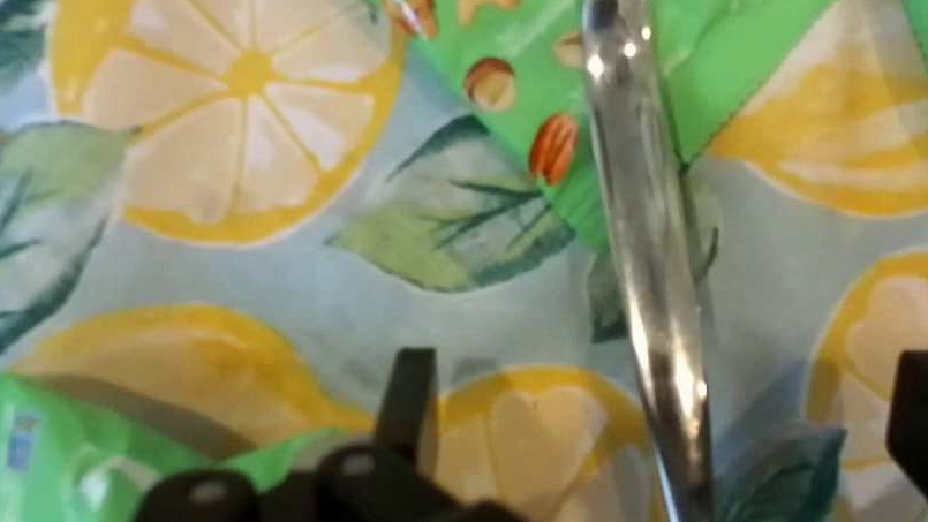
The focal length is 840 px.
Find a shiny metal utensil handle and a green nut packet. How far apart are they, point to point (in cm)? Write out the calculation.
Shiny metal utensil handle: pixel (635, 158), depth: about 17.3 cm
Green nut packet: pixel (51, 463), depth: about 14.8 cm
Difference in the image plane: about 12.0 cm
Depth difference = 17.3 - 14.8 = 2.5 cm
Total distance = sqrt(difference in the image plane^2 + depth difference^2) = sqrt(12.0^2 + 2.5^2) = 12.3 cm
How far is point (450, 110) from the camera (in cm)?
18.4
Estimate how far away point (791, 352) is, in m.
0.178
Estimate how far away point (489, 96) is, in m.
0.176
